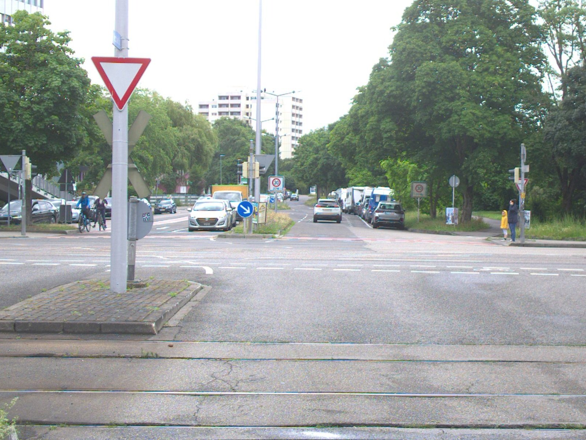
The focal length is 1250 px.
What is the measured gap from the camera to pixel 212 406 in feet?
30.7

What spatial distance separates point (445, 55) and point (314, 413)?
191ft

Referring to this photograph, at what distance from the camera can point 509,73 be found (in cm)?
6431

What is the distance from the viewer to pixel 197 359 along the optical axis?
11.8 m

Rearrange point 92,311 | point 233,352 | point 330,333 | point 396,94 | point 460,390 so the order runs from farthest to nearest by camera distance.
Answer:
point 396,94
point 92,311
point 330,333
point 233,352
point 460,390

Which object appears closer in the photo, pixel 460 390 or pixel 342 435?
pixel 342 435

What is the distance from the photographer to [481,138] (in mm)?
69494

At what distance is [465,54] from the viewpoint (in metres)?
66.8

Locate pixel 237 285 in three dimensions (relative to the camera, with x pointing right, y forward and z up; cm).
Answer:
(-87, 1949, -100)

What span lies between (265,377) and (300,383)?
1.64ft

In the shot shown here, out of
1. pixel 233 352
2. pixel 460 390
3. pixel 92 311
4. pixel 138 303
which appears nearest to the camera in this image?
pixel 460 390

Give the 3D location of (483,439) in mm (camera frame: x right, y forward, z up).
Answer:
(1223, 8036, -1395)

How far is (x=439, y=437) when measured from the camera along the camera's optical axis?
26.5ft

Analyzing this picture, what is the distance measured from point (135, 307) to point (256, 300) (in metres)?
2.24

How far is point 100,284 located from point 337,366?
781 centimetres

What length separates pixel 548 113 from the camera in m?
65.1

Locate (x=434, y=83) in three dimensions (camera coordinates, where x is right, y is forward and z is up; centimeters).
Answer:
(730, 6450, 698)

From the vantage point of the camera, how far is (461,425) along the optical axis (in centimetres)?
862

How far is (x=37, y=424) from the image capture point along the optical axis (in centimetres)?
833

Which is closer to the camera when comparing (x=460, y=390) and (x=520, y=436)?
(x=520, y=436)

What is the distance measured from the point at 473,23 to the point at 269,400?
58.8m

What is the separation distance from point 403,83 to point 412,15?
179 inches

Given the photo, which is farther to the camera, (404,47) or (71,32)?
(404,47)
